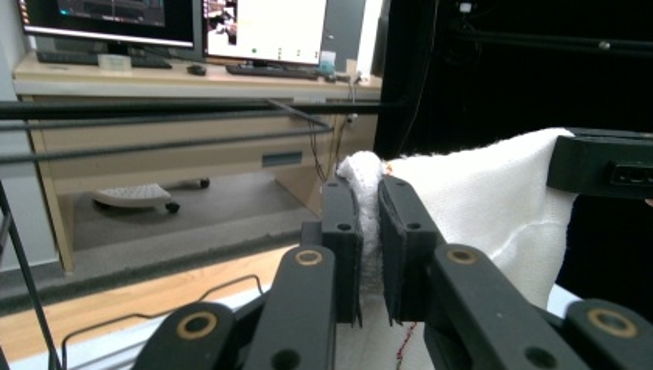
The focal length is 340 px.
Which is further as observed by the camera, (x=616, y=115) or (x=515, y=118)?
(x=515, y=118)

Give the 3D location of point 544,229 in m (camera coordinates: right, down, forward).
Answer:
(0.085, 0.017, 0.129)

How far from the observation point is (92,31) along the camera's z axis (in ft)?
4.419

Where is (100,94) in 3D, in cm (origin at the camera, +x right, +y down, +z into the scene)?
(-73.5, -29.6, 109.1)

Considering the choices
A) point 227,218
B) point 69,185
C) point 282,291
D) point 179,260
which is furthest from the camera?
point 227,218

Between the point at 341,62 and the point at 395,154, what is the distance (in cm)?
94.7

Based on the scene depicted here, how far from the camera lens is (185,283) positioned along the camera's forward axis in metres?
0.476

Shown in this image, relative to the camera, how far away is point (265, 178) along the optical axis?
232.5cm

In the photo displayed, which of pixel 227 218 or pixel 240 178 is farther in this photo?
pixel 240 178

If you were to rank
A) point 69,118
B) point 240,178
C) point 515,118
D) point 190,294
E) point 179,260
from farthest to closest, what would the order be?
point 240,178 > point 179,260 > point 515,118 > point 69,118 > point 190,294

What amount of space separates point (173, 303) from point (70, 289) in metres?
1.079

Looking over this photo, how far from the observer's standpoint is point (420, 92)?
1.445m

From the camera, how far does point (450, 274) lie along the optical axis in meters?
0.064

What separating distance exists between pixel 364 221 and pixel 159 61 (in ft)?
5.325

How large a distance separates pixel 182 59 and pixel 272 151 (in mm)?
610

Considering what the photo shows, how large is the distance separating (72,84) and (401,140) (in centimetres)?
123.7

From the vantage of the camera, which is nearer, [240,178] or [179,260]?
[179,260]

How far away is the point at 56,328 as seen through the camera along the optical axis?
0.387 m

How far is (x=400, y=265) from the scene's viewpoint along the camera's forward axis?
0.077 meters

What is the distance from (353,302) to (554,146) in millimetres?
117

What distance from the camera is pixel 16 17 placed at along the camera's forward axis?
1.189m

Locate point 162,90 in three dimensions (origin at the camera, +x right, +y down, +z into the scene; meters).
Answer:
(-0.580, -0.333, 1.191)

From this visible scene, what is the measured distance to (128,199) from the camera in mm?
1631
